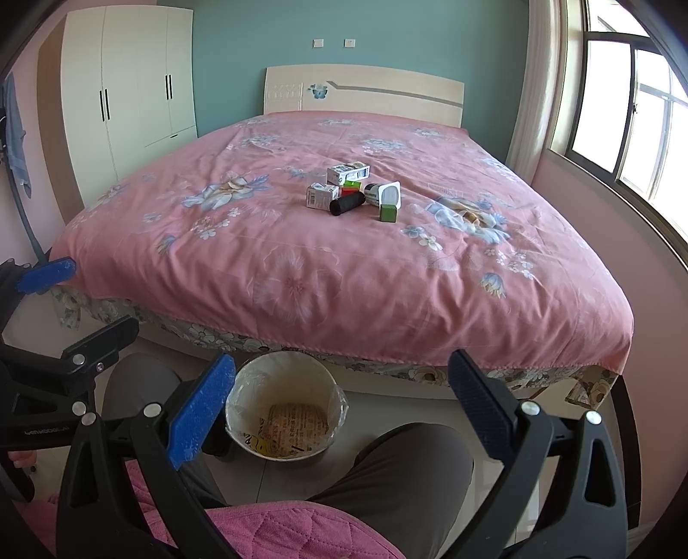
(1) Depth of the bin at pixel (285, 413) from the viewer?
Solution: 71.4 cm
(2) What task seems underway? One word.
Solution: Tidying
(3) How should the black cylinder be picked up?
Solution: Grip it gently across its narrow sides so it doesn't roll away.
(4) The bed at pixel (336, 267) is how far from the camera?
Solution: 41.6 cm
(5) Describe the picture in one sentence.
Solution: Black grippers with blue pads are held in front of a bed with a pink floral cover, with a few small boxes and other items piled on it and a lined bin on the floor.
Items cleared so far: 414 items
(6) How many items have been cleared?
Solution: 414 items
